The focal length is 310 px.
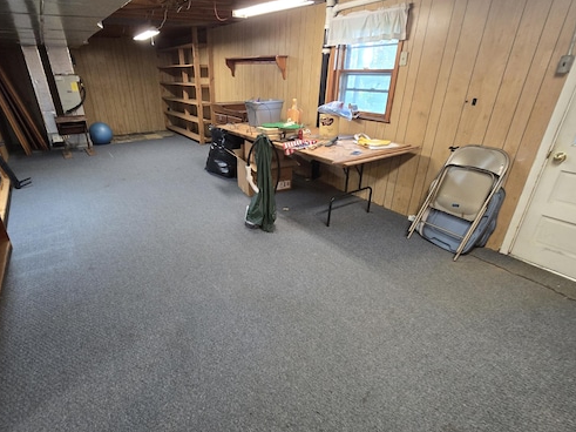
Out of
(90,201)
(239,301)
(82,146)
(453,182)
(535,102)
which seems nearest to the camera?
(239,301)

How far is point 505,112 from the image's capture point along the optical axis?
267 centimetres

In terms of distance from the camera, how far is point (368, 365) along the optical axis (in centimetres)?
170

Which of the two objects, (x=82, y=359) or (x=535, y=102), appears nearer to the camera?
(x=82, y=359)

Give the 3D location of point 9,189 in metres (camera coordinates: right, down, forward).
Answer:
(-3.75, -0.35, 3.77)

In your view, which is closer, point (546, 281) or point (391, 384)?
point (391, 384)

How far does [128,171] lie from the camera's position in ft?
15.7

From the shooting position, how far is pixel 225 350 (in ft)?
5.64

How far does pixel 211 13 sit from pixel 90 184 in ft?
10.8

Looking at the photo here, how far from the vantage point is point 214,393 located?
1.47 meters

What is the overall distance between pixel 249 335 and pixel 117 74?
7935 mm

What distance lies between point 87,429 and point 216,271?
1.30 meters

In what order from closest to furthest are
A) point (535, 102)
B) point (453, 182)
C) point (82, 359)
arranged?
point (82, 359) < point (535, 102) < point (453, 182)

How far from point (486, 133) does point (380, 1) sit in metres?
1.69

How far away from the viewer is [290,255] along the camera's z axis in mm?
2702

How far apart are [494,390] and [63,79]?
25.0 ft

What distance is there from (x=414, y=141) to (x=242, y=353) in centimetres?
273

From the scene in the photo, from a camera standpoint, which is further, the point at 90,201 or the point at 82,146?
the point at 82,146

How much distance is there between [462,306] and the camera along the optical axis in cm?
221

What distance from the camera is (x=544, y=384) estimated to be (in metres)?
1.69

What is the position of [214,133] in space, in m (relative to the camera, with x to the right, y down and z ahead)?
(-1.13, -1.22, 4.49)

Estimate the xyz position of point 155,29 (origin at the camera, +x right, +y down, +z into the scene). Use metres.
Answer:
(-2.34, -3.23, 5.22)

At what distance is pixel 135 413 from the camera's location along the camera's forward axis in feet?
4.42
